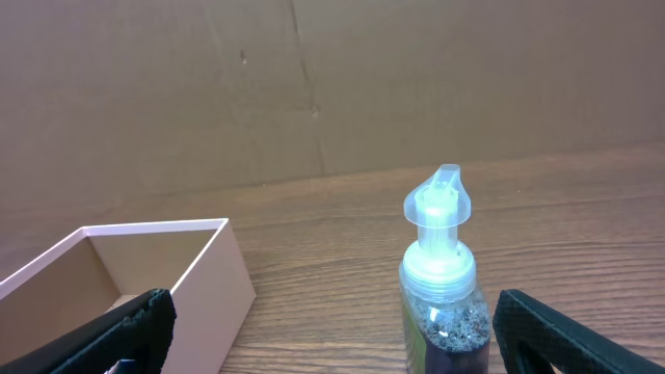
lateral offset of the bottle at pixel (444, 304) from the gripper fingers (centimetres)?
Right: 6.5 cm
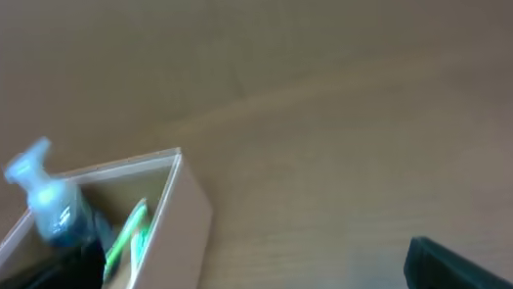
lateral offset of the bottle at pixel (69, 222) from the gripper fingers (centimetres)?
Left: 19.7 cm
